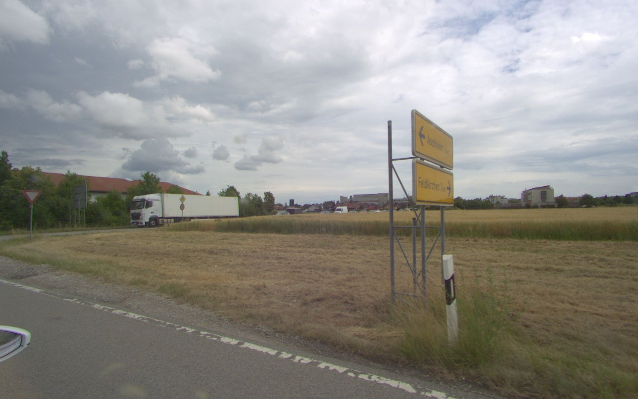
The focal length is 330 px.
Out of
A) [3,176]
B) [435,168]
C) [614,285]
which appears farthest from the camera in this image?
[3,176]

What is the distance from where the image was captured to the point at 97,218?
4359cm

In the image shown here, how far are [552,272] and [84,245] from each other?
18137 millimetres

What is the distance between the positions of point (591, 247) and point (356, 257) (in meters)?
9.65

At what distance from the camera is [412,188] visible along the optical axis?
4170 mm

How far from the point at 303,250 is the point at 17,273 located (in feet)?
28.2

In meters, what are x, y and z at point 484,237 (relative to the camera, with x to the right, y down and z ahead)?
(8.86, 1.63, 17.49)

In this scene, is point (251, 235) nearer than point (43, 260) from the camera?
No

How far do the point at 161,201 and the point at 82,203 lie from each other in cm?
806

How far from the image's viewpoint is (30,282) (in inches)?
290

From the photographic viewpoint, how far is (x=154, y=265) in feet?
31.8

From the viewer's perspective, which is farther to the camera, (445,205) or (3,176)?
(3,176)

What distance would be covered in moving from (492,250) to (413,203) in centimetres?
980

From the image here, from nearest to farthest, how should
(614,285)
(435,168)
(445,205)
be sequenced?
(435,168), (445,205), (614,285)

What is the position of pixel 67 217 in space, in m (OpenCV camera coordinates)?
(-31.03, 1.43, 40.13)

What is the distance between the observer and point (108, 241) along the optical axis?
17.1 m

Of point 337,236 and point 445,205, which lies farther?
point 337,236

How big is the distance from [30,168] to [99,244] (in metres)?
33.2

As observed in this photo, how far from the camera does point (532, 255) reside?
34.8ft

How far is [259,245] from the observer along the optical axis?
15.2 metres

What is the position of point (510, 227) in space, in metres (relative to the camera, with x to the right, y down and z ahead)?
(10.35, 1.14, 17.63)

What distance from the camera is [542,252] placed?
471 inches

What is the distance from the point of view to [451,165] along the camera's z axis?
19.4 feet
